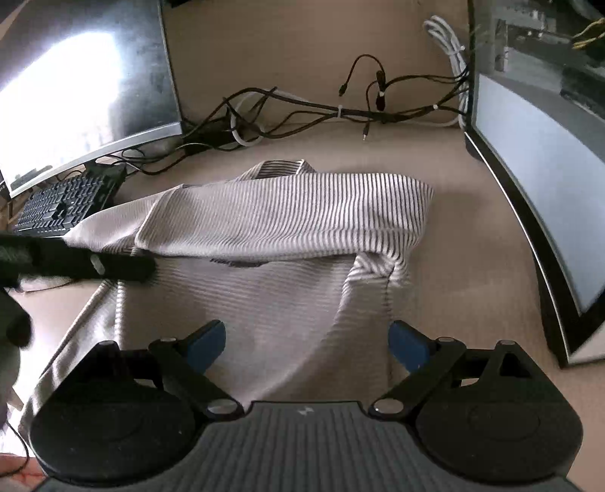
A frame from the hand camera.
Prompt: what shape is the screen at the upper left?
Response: rectangular

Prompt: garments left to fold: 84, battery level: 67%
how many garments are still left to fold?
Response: there are 84 garments left to fold.

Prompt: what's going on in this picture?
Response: a striped piece of clothing is laid out on a beige tabletop in front of a gripper, with a screen, a keyboard and some cables around it.

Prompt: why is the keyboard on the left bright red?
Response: it isn't red, the keyboard is black.

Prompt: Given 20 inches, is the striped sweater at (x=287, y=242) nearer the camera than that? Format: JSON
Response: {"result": true}

